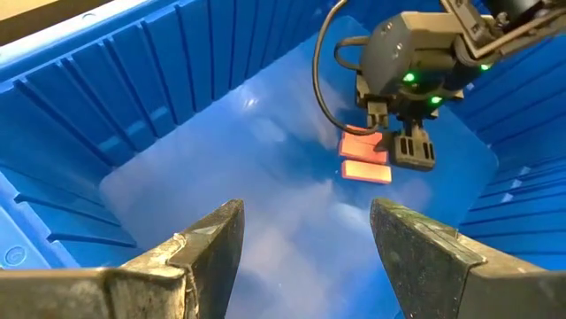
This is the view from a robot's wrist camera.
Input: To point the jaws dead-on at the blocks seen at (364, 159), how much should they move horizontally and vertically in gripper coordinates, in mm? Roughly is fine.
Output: right: 84; down: 60
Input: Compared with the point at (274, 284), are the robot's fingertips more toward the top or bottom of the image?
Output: top
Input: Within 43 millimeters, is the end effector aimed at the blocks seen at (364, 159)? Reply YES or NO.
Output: NO
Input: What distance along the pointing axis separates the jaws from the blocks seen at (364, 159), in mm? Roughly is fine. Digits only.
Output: 228
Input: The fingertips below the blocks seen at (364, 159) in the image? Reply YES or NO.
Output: YES
